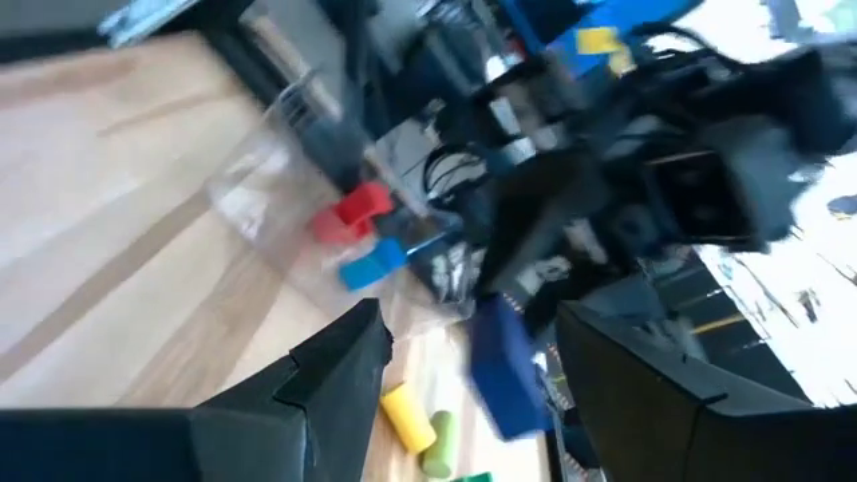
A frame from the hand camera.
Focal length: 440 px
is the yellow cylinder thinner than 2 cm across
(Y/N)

N

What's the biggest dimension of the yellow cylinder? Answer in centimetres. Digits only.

6.2

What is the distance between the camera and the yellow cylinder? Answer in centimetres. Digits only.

40.2

